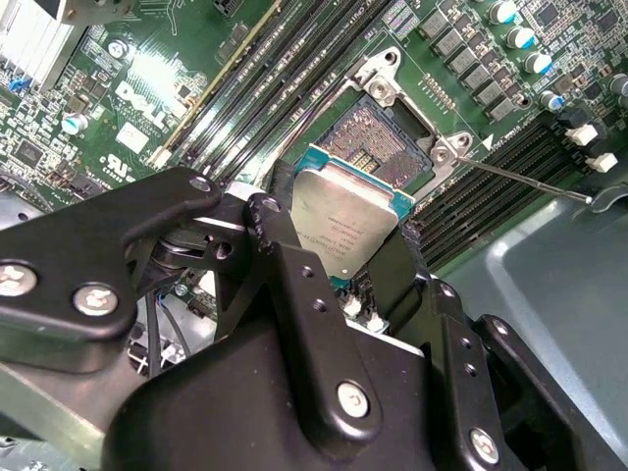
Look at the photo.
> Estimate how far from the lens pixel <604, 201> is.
It's about 18.7 cm away.
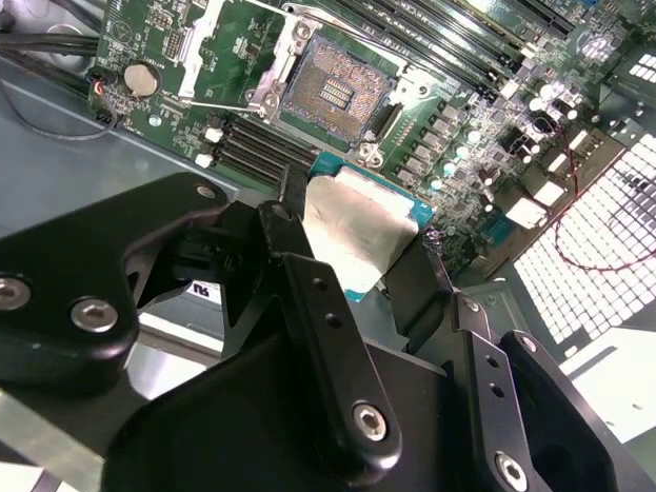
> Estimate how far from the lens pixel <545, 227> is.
It's about 28.1 cm away.
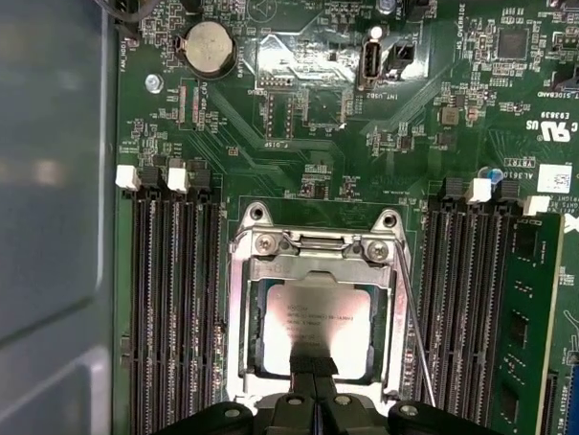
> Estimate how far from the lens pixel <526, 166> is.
It's about 15.5 cm away.
